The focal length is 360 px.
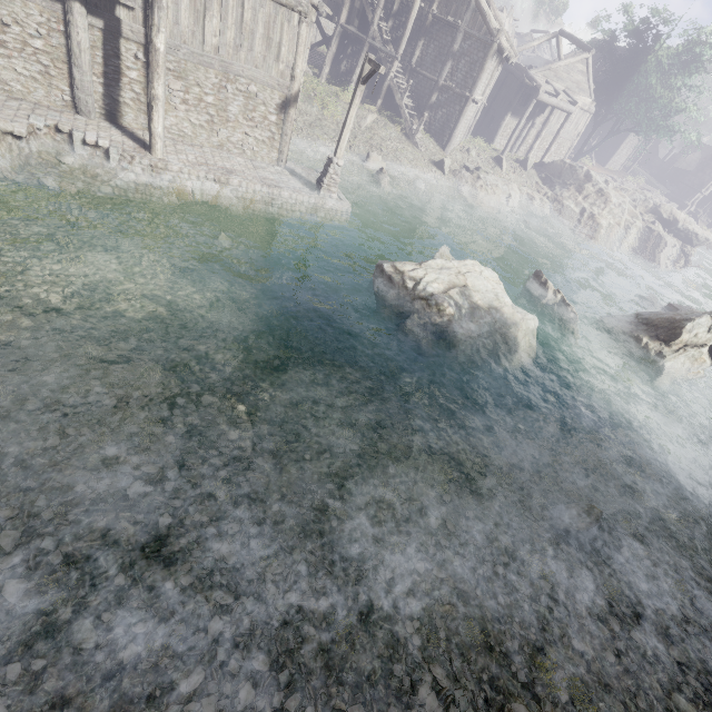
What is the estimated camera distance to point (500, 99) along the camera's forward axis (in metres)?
30.9

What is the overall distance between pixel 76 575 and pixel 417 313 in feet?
32.6

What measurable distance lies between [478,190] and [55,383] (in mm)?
25469

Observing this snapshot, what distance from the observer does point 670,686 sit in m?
5.74

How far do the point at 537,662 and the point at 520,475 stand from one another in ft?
13.5

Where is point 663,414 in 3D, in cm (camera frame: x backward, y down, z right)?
(-1435, 235, 1240)

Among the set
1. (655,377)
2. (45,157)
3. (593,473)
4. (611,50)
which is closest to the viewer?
(593,473)

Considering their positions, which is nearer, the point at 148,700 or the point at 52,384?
the point at 148,700

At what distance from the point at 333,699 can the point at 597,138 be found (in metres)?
60.1

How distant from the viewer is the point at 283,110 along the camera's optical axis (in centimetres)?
1473

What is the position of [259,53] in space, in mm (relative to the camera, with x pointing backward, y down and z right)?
(-13086, -11103, -3537)

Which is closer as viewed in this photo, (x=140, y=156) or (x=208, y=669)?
(x=208, y=669)

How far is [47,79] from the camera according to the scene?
37.5 feet

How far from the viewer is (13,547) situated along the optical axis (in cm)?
485

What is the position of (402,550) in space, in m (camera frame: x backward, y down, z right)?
(-6.41, 3.50, 0.83)

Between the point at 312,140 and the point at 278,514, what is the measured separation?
67.3ft

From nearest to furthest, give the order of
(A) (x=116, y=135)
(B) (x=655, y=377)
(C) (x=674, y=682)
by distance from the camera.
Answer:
1. (C) (x=674, y=682)
2. (A) (x=116, y=135)
3. (B) (x=655, y=377)

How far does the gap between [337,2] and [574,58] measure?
769 inches

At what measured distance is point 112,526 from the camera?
212 inches

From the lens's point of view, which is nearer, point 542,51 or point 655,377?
point 655,377

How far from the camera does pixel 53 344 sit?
7398 millimetres

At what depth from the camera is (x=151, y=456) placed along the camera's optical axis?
6.36 m

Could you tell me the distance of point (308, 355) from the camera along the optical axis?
9.66m
